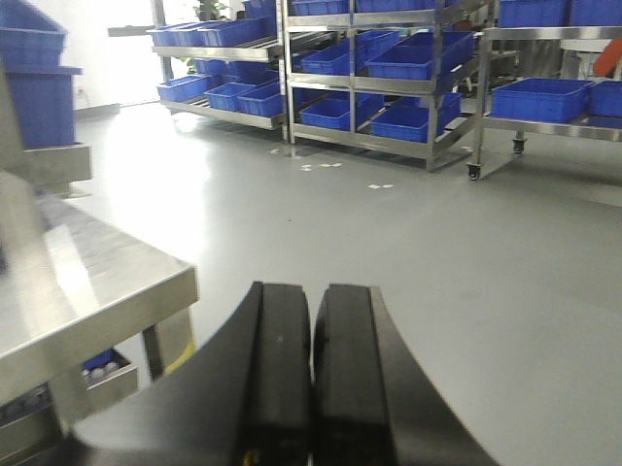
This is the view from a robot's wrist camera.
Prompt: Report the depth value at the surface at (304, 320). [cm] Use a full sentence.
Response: From the viewpoint of this photo, the surface at (304, 320) is 10.6cm away.

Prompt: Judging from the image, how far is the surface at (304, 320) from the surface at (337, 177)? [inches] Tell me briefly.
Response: Straight-line distance, the surface at (304, 320) to the surface at (337, 177): 112.4in.

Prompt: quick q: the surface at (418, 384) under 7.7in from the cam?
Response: Yes.

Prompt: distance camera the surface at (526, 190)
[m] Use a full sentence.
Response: From the viewpoint of this photo, the surface at (526, 190) is 2.585m away.

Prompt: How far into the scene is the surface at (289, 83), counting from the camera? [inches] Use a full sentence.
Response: The surface at (289, 83) sits 139.2in from the camera.

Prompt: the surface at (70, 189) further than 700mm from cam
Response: Yes.

